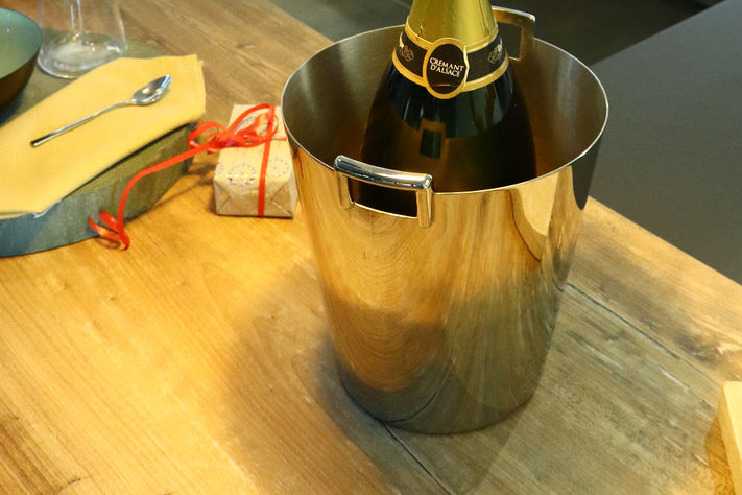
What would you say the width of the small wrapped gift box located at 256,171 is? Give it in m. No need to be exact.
0.05
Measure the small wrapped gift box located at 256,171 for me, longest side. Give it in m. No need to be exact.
0.08
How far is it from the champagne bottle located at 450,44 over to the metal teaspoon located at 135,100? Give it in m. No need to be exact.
0.31
